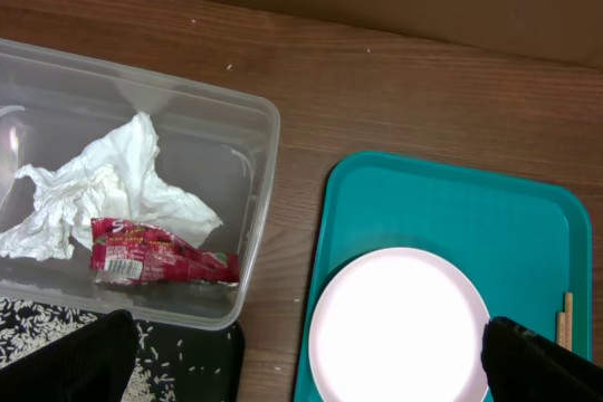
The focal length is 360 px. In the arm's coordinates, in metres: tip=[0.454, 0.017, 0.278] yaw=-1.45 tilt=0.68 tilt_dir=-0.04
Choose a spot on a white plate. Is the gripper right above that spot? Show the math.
White plate: pixel (401, 314)
Where the gripper would land: (274, 292)
Error right in the image ≈ 0.130 m
Error up in the image ≈ -0.022 m
Image right, in the arm's axes = (cos(yaw), sin(yaw)) = (cos(-1.45), sin(-1.45)) = (0.121, -0.993)
Image up, in the arm's axes = (-sin(yaw), cos(yaw)) = (0.993, 0.121)
Move = error right × image right + error up × image up = 0.130 × (0.121, -0.993) + (-0.022) × (0.993, 0.121) = (-0.006, -0.132) m
Goal = tip + move = (0.454, 0.017) + (-0.006, -0.132) = (0.448, -0.115) m
Distance to move = √((-0.006)² + (-0.132)²) = 0.132 m
Lined up (within 0.02 m)? 0.132 ≥ 0.02, so no
